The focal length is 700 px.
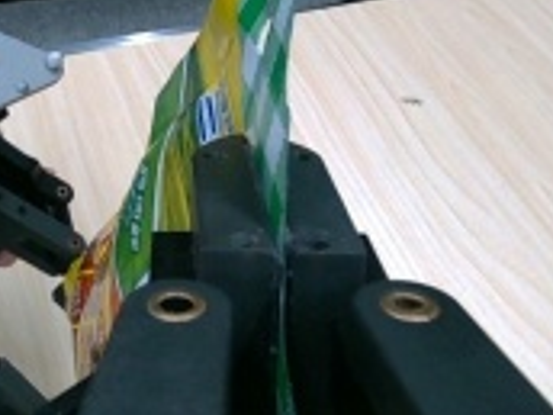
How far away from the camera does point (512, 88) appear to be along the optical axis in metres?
0.524

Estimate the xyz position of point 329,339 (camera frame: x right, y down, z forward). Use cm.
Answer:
(0.6, 1.5, 8.4)

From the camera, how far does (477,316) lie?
1.320ft

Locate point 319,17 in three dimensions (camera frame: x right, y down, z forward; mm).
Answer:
(33, -147, 540)

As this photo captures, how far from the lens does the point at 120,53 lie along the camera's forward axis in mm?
483

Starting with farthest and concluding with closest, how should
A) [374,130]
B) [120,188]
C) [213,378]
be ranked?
[374,130] → [120,188] → [213,378]

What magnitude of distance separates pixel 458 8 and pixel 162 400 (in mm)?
567

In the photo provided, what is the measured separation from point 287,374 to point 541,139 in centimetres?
45.5

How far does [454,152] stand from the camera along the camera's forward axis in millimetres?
475

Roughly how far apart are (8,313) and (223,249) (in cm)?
30.7

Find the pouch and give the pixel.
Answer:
(239,69)

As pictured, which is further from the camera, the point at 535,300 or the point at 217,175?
the point at 535,300

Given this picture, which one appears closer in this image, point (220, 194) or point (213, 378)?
point (213, 378)

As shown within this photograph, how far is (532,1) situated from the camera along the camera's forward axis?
59.6 cm

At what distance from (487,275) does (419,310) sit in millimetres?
361

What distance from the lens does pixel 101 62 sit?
18.66 inches

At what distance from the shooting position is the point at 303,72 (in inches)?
19.66

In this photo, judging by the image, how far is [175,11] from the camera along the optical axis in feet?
4.748
